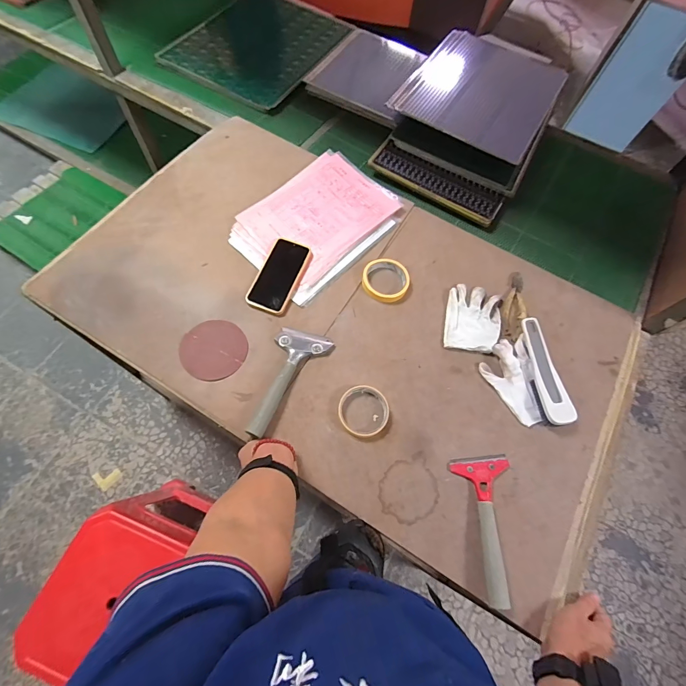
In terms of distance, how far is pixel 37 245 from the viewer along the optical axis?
4.946 ft

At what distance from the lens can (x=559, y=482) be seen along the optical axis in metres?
0.606

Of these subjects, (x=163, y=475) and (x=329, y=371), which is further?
(x=163, y=475)

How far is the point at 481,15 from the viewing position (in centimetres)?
175.7

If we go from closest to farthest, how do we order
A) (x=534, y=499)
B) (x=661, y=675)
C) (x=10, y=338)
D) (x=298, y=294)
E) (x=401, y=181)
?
(x=534, y=499)
(x=298, y=294)
(x=401, y=181)
(x=661, y=675)
(x=10, y=338)

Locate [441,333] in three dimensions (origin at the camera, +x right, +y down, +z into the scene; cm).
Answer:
(19.0, -1.8, 69.2)

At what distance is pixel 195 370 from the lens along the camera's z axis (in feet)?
2.111

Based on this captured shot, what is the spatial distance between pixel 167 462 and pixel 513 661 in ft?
4.314

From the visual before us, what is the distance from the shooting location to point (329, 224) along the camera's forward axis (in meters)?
0.789

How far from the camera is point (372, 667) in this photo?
20.7cm

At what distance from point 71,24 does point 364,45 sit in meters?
0.920

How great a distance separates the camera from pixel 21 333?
1452mm

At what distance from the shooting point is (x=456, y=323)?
704 mm

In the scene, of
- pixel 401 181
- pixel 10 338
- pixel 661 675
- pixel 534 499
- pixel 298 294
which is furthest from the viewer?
pixel 10 338

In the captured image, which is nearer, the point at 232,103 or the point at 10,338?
the point at 232,103

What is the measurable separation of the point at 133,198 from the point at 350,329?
0.572 metres

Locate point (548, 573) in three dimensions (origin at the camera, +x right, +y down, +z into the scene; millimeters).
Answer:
(312, 351, 544)

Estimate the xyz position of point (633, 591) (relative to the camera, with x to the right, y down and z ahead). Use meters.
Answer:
(1.003, 0.858, 1.233)

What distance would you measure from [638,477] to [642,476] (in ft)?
0.065

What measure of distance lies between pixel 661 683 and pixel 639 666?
0.070m

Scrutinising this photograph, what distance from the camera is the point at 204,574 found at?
9.49 inches

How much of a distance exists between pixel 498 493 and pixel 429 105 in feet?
3.019
